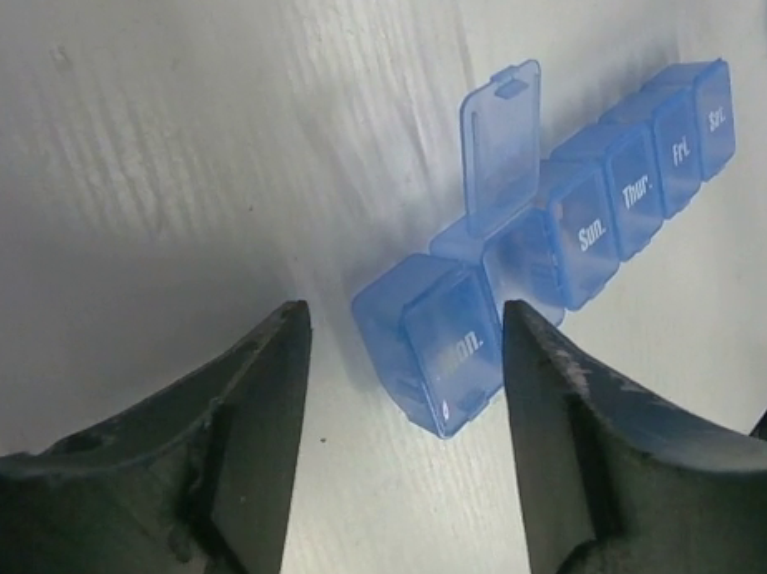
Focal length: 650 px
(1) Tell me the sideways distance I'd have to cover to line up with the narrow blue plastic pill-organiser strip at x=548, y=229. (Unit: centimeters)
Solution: right by 3.9 cm
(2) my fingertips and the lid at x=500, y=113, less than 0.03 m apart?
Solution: no
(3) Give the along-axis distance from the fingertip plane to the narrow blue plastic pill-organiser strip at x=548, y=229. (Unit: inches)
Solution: 1.2 in
